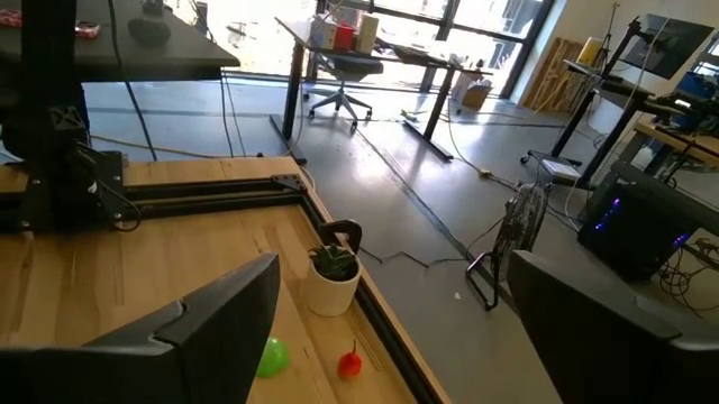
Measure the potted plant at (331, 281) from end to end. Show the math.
Physical size ≈ 10.2 cm
Edge pixels: (325, 316), (338, 246)
Size in pixels = √((338 − 325)² + (316 − 246)²) = 71 px
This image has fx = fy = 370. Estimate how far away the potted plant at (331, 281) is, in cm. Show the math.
Distance from the camera = focal length × physical size / size in pixels = 370 × 10.2 / 71 = 53.2 cm
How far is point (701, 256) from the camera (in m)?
2.446
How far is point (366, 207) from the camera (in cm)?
235.6
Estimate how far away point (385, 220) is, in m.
2.279
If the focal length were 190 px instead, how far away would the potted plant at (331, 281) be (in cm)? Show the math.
Distance from the camera = focal length × physical size / size in pixels = 190 × 10.2 / 71 = 27.3 cm
